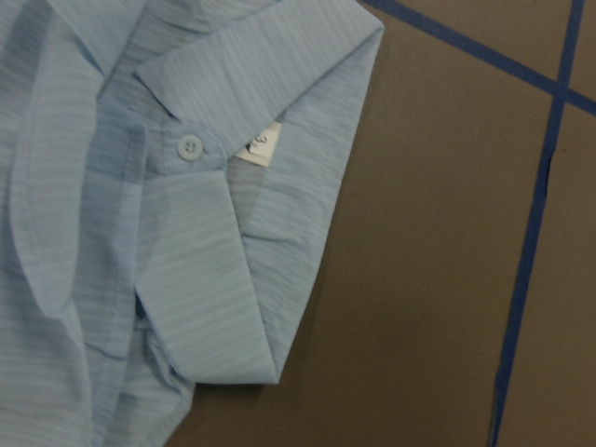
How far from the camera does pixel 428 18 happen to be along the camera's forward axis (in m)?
0.260

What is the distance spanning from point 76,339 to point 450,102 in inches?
9.30

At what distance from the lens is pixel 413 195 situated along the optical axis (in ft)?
0.810

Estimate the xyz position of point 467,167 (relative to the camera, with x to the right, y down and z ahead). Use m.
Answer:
(0.101, -0.033, 0.259)

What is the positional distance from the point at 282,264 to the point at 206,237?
0.040m

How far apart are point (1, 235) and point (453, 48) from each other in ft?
0.858

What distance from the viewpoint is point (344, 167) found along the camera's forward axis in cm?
23.5

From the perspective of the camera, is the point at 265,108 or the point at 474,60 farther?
the point at 474,60

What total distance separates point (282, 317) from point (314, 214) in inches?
2.16

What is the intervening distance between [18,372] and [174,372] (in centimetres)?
6.5

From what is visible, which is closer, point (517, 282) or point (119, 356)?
point (119, 356)

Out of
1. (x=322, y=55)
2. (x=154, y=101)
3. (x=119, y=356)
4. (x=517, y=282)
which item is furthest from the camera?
(x=517, y=282)

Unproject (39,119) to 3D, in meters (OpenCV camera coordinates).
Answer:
(-0.117, -0.046, 0.194)

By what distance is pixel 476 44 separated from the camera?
26.9 centimetres

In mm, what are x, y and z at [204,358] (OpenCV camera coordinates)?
(-42, 61, 193)

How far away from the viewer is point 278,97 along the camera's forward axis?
22.8 centimetres

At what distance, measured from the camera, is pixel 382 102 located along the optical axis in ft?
0.808

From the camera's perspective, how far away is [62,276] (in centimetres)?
19.1

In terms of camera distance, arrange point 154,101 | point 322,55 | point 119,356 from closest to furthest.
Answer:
point 119,356, point 154,101, point 322,55

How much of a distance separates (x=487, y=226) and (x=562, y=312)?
0.244 ft

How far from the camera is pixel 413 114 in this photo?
0.251m

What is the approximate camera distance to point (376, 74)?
0.810 ft
